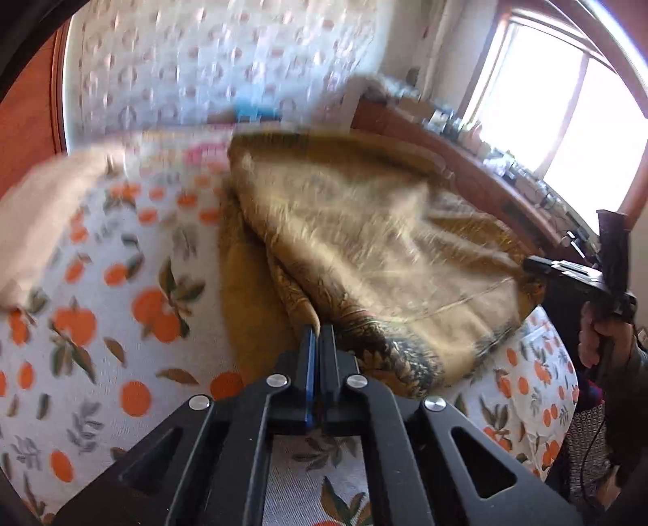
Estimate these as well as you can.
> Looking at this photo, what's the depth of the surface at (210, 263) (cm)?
16.0 cm or so.
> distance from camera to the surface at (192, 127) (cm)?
I'd say 139.2 cm.
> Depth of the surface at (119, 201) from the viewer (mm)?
Looks like 172 mm.
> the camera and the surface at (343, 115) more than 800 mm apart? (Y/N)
Y
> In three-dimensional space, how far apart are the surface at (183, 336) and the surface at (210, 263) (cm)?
My estimate is 5.7 cm.
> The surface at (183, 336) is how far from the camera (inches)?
That's 4.7 in.
